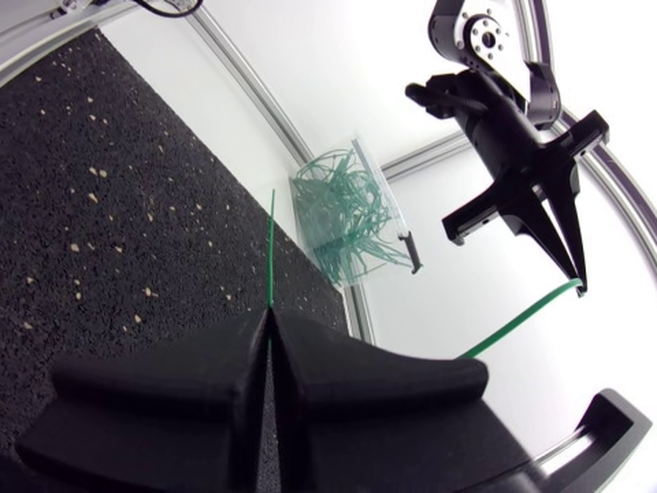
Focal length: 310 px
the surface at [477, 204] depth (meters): 0.219
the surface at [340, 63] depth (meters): 0.627
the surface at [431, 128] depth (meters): 0.803
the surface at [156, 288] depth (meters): 0.181
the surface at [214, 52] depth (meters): 0.505
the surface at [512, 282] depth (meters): 0.606
